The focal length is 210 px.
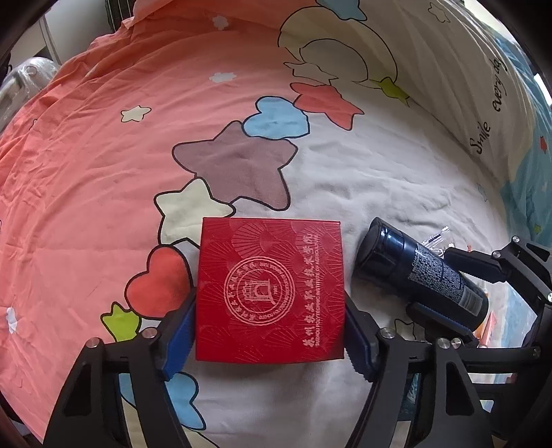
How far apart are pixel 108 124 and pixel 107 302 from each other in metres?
0.171

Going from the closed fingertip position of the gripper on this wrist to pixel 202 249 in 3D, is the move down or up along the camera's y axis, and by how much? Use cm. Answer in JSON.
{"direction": "up", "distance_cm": 2.8}

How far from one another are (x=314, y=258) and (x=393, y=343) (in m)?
0.052

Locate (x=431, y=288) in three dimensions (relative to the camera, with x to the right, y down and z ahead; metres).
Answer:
(0.106, 0.035, 0.104)

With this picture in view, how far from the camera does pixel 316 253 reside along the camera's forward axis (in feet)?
0.320

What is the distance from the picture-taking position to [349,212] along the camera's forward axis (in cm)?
14.6

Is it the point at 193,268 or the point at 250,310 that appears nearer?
the point at 250,310

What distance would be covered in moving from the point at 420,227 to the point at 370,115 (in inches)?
5.30

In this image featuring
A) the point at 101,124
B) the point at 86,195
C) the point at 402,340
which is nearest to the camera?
the point at 402,340

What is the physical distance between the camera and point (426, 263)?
10.8cm

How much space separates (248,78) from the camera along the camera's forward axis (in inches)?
7.27

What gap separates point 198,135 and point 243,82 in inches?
3.51

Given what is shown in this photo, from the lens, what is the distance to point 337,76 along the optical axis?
0.211 m

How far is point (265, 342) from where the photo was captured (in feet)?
0.276

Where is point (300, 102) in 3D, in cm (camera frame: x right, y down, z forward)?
(3.3, -13.2, 17.9)

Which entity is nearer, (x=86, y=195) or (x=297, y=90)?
(x=86, y=195)

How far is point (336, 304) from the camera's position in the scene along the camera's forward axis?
0.091 metres

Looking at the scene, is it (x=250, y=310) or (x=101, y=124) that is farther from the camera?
(x=101, y=124)

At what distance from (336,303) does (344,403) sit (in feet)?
0.282

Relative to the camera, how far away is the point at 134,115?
0.504 feet

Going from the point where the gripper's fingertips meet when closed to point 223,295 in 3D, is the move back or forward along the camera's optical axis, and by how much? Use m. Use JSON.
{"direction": "back", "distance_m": 0.042}

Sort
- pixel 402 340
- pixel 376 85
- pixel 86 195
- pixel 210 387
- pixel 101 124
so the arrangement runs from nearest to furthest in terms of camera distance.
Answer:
pixel 402 340, pixel 210 387, pixel 86 195, pixel 101 124, pixel 376 85

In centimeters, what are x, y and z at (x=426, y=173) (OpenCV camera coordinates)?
(17.1, -6.6, 17.5)

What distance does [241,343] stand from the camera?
0.083 meters

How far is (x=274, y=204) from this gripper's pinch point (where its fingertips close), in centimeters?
5.7

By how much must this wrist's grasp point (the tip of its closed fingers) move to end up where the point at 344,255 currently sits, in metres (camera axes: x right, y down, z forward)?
(0.051, -0.021, 0.005)

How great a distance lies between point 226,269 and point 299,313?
38 millimetres
